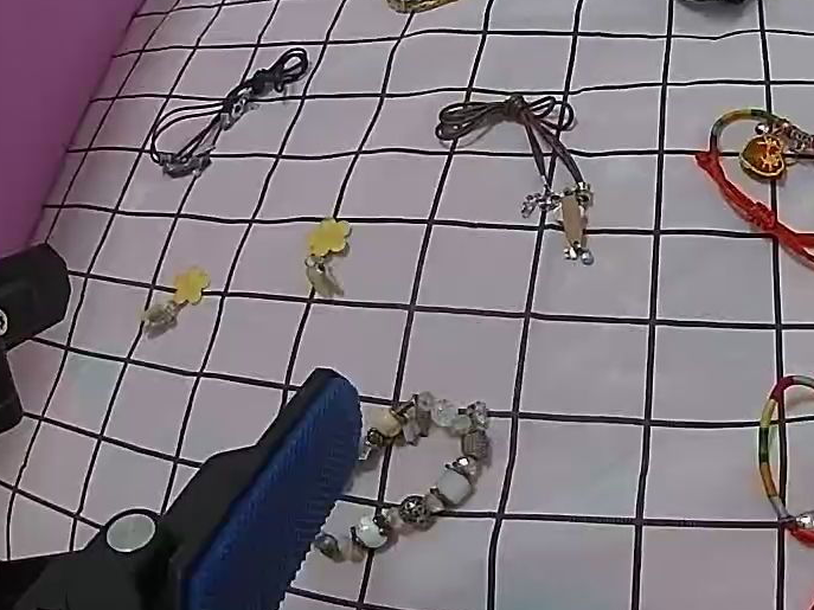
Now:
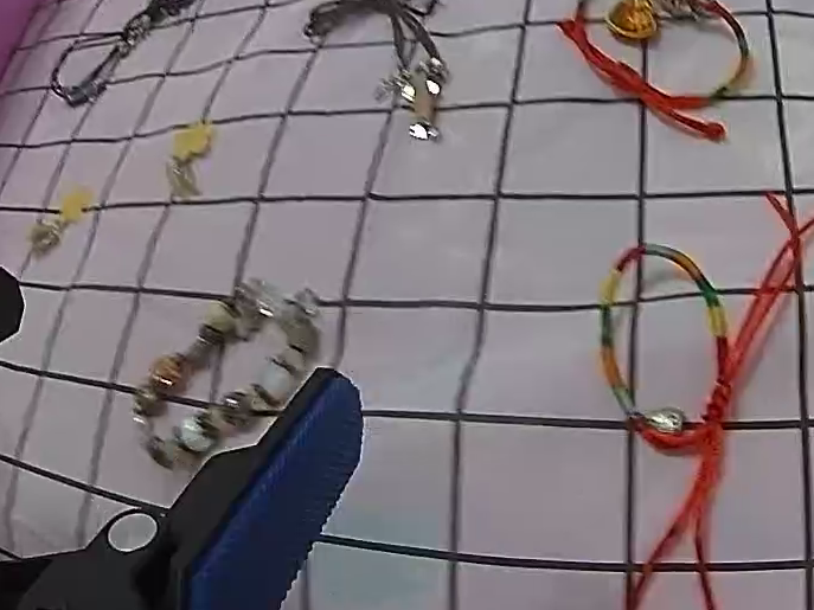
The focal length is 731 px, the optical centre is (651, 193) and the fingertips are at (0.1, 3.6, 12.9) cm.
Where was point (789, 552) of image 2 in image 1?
out of view
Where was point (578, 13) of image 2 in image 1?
[712, 145]
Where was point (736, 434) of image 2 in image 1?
out of view
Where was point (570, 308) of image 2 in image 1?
[721, 425]
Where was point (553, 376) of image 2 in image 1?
[714, 486]
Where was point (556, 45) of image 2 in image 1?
[692, 176]
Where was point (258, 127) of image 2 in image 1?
[401, 231]
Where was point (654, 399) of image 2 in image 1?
[801, 504]
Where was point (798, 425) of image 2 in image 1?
out of view
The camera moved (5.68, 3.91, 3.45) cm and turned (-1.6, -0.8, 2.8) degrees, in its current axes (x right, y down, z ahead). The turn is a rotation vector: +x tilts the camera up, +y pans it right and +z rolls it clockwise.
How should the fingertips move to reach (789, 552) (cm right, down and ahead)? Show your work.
Match in image 1: out of view, so can't triangulate
Depth ≈ 17.1 cm
Right of the camera ≈ 3.6 cm
Down from the camera ≈ 9.3 cm
From the fingertips = (right, down, depth) - fingertips = (3.6, 9.3, 17.1) - (0.1, 3.6, 12.9) = (3.5, 5.7, 4.2) cm
Would closing now pinch that exact spot? no
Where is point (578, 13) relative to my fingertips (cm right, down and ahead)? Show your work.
Match in image 1: (712, 145)
Lens distortion: small
Without the rotation = (712, 145) rotated by (1.6, 0.8, -2.8) degrees = (720, 121)
Disparity in x = 720 - 578 = 142 px
Pixels from centre = 720 - 651 = 69 px
Depth = (focal length * move right - pixels from centre * move ahead) / disparity = (731 * 5.68 - 69 * 3.45) / 142 = (4152.08 - 238.05) / 142 = 3914.03 / 142 = 27.6 cm
Right of the camera = (x - centre x) * depth / focal length = (578 - 651) * 27.6 / 731 = -2.8 cm
Down from the camera = (y - centre y) * depth / focal length = (13 - 193) * 27.6 / 731 = -6.8 cm
From the fingertips = (right, down, depth) - fingertips = (-2.8, -6.8, 27.6) - (0.1, 3.6, 12.9) = (-2.9, -10.4, 14.7) cm
Would closing now pinch that exact spot? no
